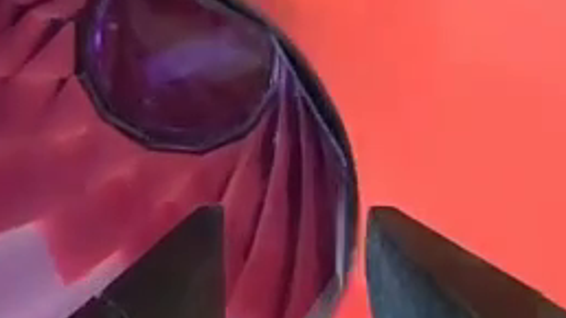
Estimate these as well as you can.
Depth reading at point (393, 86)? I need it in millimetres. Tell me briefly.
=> Roughly 241 millimeters.
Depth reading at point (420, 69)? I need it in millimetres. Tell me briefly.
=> Roughly 239 millimeters.
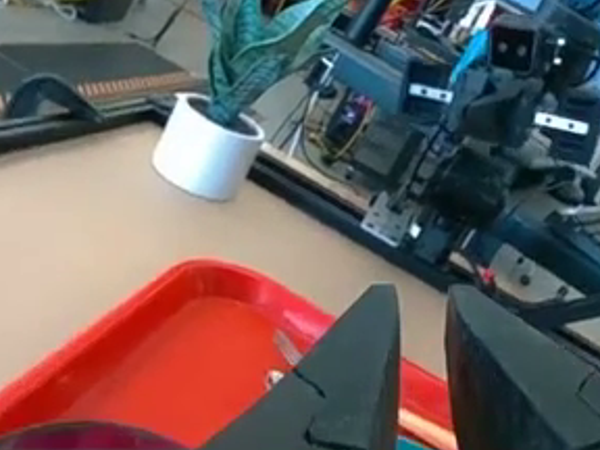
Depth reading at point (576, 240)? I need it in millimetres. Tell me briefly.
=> Roughly 1105 millimeters.
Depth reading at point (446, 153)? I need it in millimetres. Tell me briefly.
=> Roughly 763 millimeters.
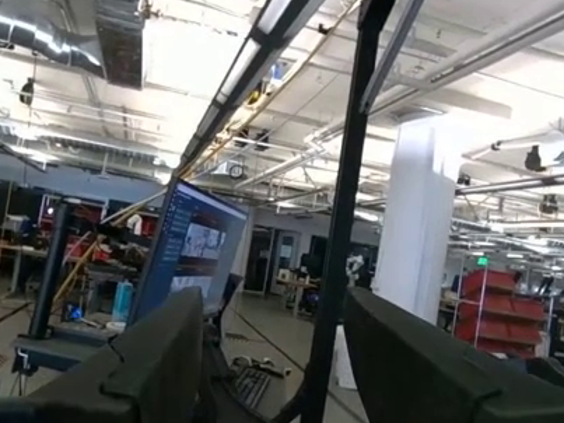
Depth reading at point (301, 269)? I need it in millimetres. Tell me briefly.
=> Roughly 6081 millimeters.
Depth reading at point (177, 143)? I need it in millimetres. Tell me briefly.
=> Roughly 5994 millimeters.
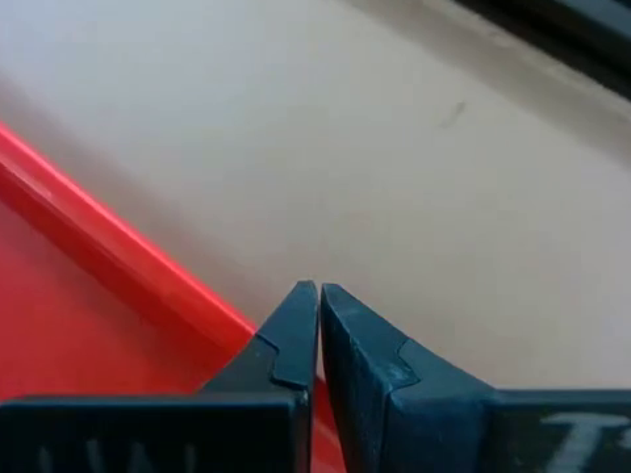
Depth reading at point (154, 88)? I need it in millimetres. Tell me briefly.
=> Roughly 140 millimeters.
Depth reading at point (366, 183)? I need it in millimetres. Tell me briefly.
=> Roughly 137 millimeters.
